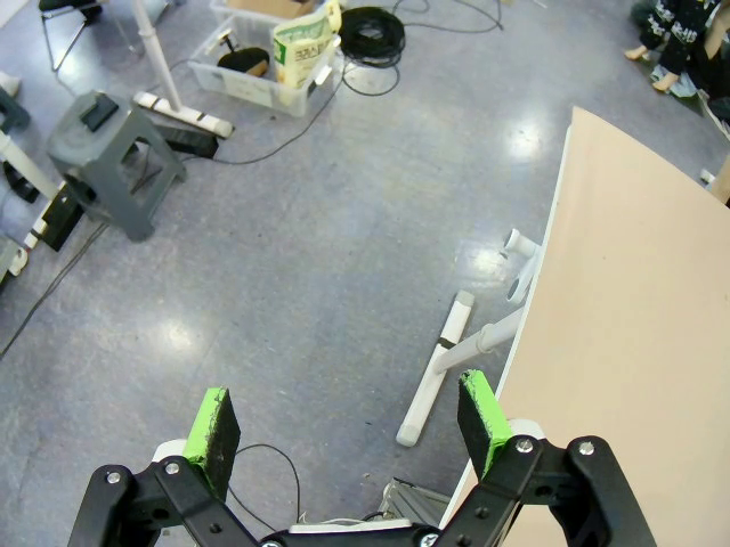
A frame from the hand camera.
Prompt: Say the depth of the grey floor located at (321, 228). Roughly is fine.
Response: 5 ft

Prompt: Quick sanity check: point (123, 272) more than 2 ft out from the camera?
Response: yes

Prompt: Would the grey step stool located at (115, 154) be more than 6.4 ft from the camera in this shot?
Response: no

Prompt: Depth reading at point (242, 97)? Roughly is fine.
Response: 5 ft

Prompt: How far off is point (79, 122) from whoever took this picture? Roughly is fine.
Response: 3 ft

Prompt: Could you check if point (374, 123) is closer to the camera than 12 ft?
Response: yes

